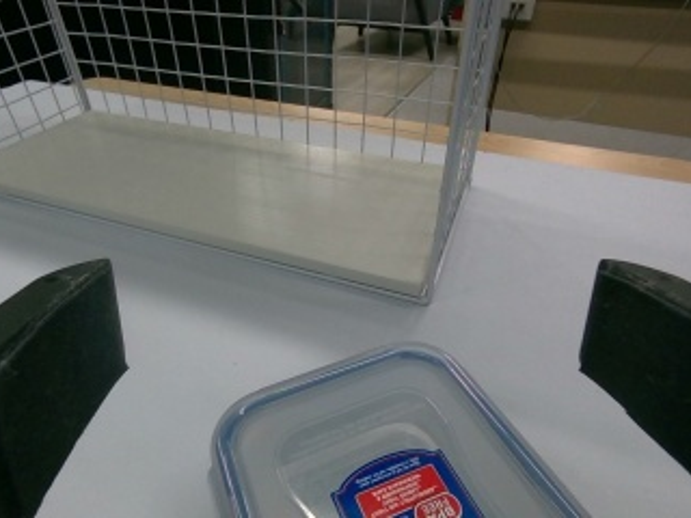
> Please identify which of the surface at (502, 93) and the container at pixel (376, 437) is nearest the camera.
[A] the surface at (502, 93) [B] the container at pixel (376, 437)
[B]
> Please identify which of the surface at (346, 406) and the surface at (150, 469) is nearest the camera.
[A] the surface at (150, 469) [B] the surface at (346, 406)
[B]
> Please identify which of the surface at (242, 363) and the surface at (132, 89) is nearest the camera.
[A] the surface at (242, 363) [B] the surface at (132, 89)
[A]
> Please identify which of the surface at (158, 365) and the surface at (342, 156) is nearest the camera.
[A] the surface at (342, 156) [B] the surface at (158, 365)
[B]
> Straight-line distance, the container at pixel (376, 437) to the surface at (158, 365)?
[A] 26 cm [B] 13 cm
[B]
